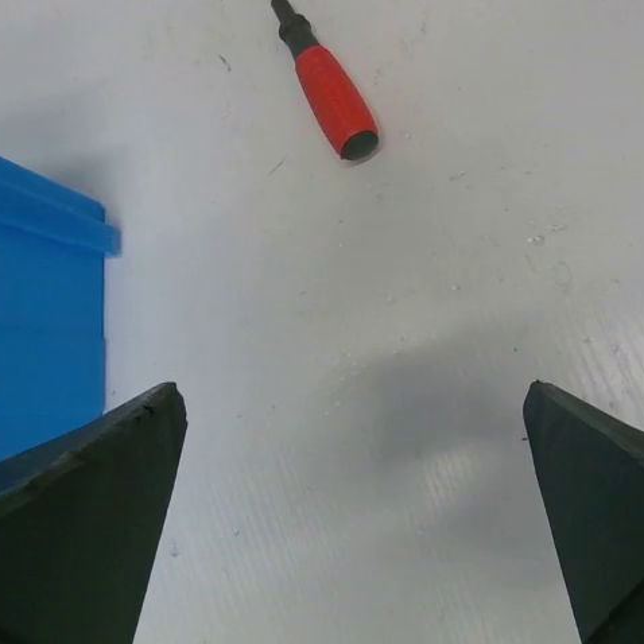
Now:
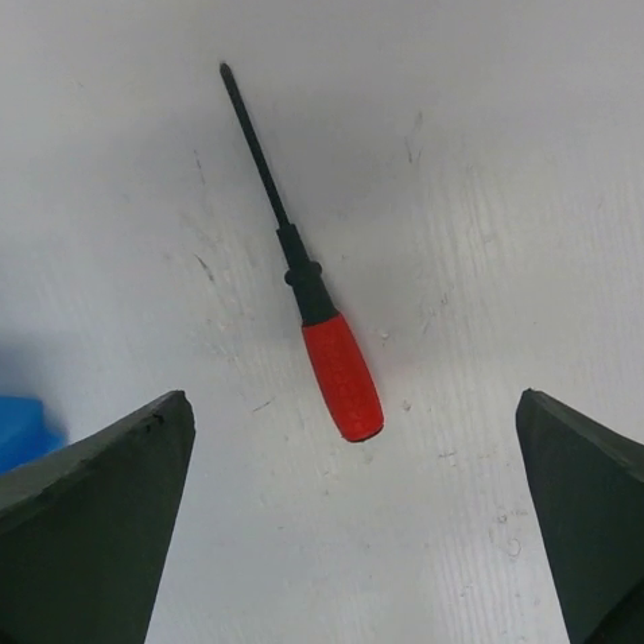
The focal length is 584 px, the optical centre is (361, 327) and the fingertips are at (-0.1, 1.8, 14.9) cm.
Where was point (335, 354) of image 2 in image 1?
[321, 72]
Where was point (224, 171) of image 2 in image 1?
out of view
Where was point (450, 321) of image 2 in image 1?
[431, 40]
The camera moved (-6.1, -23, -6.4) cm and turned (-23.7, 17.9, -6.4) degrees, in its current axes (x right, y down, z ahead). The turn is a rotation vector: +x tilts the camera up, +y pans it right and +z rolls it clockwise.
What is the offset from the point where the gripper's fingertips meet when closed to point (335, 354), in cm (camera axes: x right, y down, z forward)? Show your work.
Match in image 1: (321, 72)
Lens distortion: small
Corrected for the turn = (321, 72) rotated by (23.7, -17.9, 6.4) degrees = (133, -368)
Parallax in y = -368 − 354 = -722 px
Pixels from centre = -368 − 327 = -695 px
Depth = (focal length × move down − pixels from centre × move ahead) ÷ parallax = (584 × (-23) − (-695) × (-6.4)) ÷ (-722) = (-13432 − 4448) ÷ (-722) = -17880 ÷ (-722) = 24.8 cm
Right of the camera = (x − centre x) × depth ÷ focal length = (335 − 361) × 24.8 ÷ 584 = -1.1 cm
Down from the camera = (y − centre y) × depth ÷ focal length = (354 − 327) × 24.8 ÷ 584 = 1.1 cm
Offset = (right, down, depth) − fingertips = (-1.1, 1.1, 24.8) − (-0.1, 1.8, 14.9) = (-1.0, -0.7, 9.9) cm
Between the fingers? no
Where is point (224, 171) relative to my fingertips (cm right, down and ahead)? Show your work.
Match in image 1: out of view, so can't triangulate
Depth ≈ 24.2 cm
Right of the camera = (x − centre x) × depth ÷ focal length = (224 − 361) × 24.2 ÷ 584 = -5.7 cm
Down from the camera = (y − centre y) × depth ÷ focal length = (171 − 327) × 24.2 ÷ 584 = -6.5 cm
Offset = (right, down, depth) − fingertips = (-5.7, -6.5, 24.2) − (-0.1, 1.8, 14.9) = (-5.6, -8.3, 9.3) cm
Between the fingers? no
